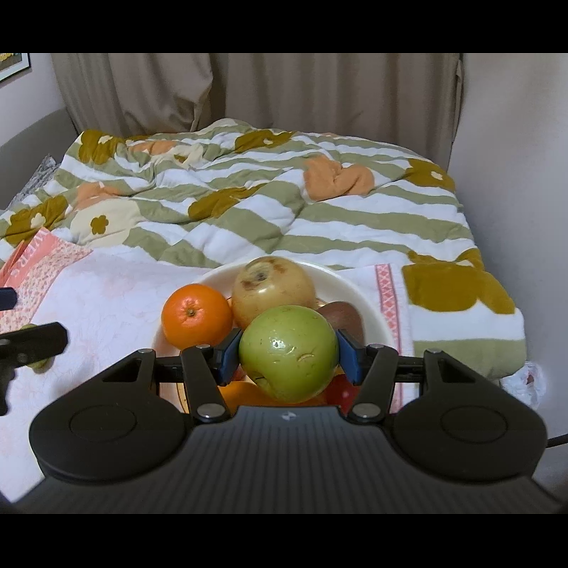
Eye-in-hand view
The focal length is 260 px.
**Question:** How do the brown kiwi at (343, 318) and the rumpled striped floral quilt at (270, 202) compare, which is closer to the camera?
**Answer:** the brown kiwi

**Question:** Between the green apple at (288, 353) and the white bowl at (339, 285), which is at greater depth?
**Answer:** the white bowl

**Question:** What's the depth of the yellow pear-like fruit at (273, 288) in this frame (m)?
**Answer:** 0.195m

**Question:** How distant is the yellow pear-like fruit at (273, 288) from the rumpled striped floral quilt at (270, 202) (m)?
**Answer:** 0.469m

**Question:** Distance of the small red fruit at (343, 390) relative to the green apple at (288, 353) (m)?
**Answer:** 0.084m

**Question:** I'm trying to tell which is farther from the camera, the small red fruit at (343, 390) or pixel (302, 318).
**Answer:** the small red fruit at (343, 390)

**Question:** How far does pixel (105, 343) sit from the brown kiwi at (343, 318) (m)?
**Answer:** 0.244m

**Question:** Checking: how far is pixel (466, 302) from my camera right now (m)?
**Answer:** 0.350m

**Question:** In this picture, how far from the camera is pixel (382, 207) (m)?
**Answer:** 0.672m

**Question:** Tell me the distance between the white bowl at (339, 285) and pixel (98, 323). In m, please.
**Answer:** 0.269m

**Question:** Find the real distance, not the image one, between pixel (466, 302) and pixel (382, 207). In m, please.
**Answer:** 0.394m

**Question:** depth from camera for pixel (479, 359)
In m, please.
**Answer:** 0.313m

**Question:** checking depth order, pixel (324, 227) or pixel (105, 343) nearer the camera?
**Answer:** pixel (105, 343)

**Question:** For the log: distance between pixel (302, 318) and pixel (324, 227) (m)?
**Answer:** 0.544m

